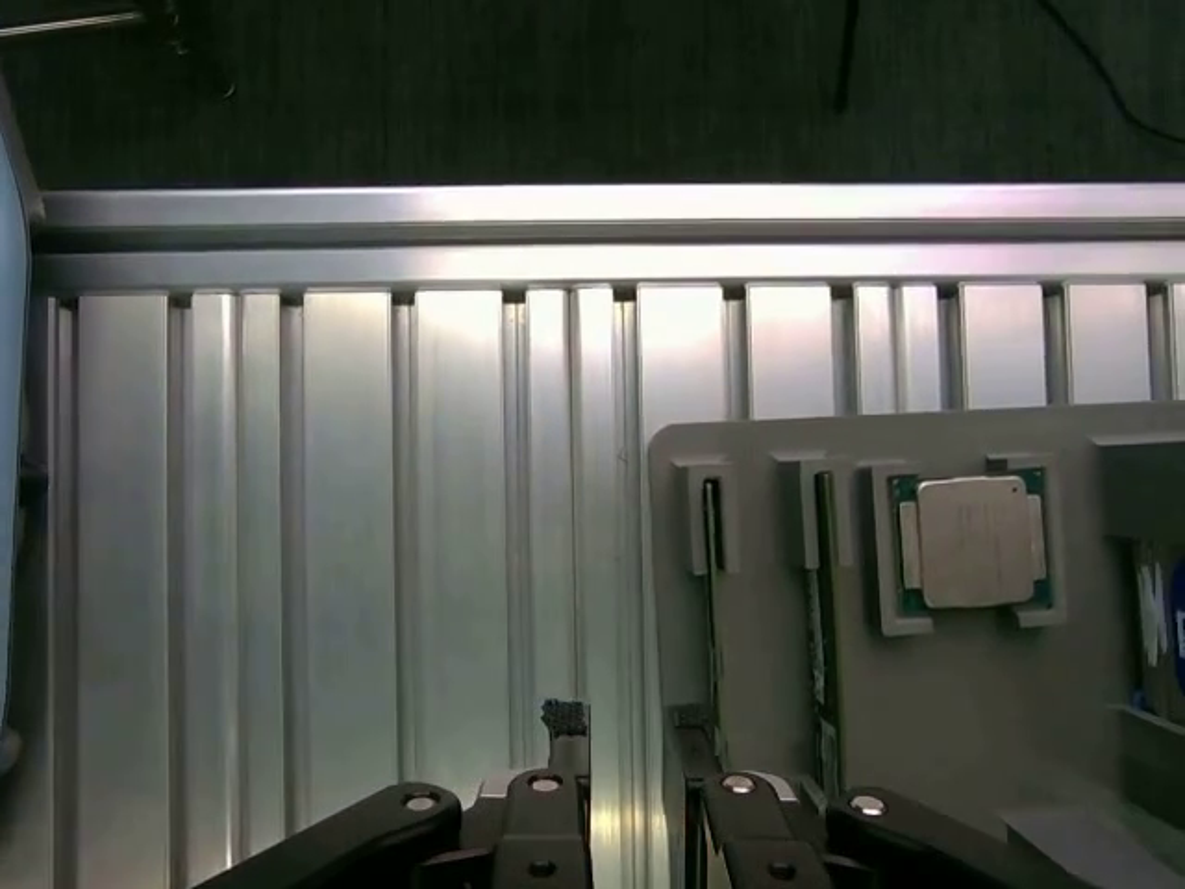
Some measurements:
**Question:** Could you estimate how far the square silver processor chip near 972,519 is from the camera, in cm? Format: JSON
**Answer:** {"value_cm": 24.1}

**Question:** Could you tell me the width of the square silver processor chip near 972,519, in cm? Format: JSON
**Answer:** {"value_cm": 3.7}

